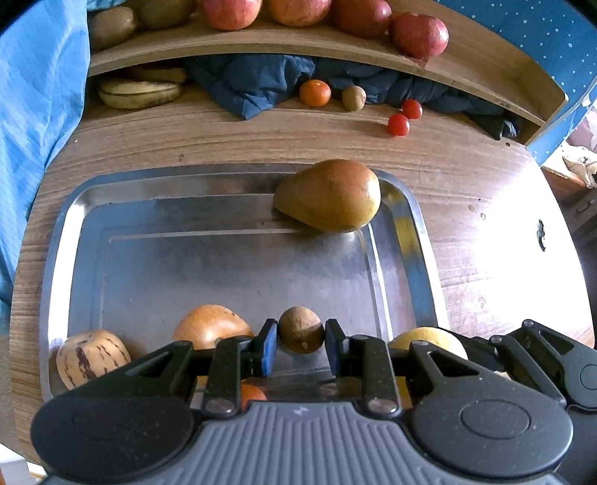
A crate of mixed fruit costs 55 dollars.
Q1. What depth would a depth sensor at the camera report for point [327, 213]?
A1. about 176 millimeters

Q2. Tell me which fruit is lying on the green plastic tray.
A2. The tray isn't green plastic; it's a silver metal one, and it holds a large pear and several other round fruits.

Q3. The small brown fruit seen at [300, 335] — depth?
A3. about 141 millimeters

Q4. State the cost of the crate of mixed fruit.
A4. 55 dollars

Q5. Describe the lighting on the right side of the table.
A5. Very bright, with washed-out glare

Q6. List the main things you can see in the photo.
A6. Assorted fruit, tray, wooden shelf, table, cloths, gripper

